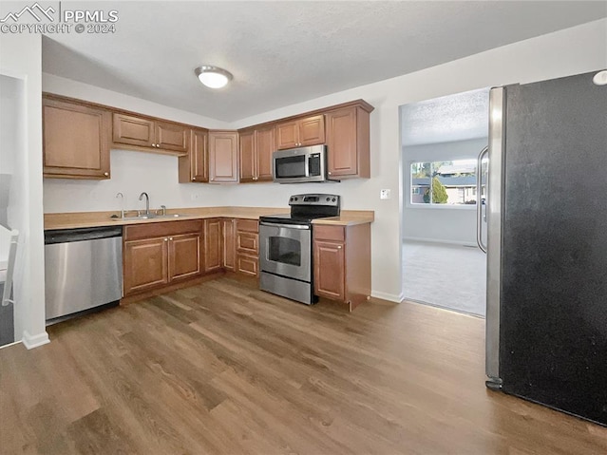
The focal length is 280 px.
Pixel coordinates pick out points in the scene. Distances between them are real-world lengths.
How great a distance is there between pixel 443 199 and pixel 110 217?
683 cm

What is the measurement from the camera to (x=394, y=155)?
3.09 metres

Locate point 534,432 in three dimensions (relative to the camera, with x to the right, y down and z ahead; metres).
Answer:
(1.12, 0.99, 1.37)

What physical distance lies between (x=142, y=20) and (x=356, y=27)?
1.55m

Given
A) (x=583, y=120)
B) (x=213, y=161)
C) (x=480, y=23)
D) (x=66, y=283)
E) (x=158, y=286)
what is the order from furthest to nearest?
(x=213, y=161), (x=158, y=286), (x=66, y=283), (x=480, y=23), (x=583, y=120)

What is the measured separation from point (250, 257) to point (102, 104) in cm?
241

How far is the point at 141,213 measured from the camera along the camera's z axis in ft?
12.4

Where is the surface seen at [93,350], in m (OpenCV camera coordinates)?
(-1.58, 0.92, 2.13)

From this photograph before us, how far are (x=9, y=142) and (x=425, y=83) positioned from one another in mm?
3756

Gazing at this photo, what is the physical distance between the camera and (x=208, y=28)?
2106mm

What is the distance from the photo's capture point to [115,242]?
2.95 meters

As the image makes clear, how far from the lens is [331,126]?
3184 mm

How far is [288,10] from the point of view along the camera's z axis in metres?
1.92

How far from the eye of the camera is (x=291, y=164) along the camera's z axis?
355 centimetres

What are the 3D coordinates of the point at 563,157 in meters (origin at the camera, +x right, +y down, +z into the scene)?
(1.31, -0.35, 1.42)

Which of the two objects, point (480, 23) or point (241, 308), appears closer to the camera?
point (480, 23)

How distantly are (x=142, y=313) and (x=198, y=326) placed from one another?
0.74 metres

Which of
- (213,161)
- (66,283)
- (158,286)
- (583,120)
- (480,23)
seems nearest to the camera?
(583,120)

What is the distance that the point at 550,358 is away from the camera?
1.49 m

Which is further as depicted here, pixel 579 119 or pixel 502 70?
pixel 502 70

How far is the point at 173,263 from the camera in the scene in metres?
3.51

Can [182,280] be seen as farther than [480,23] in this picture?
Yes

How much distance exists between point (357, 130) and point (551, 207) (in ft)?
6.38
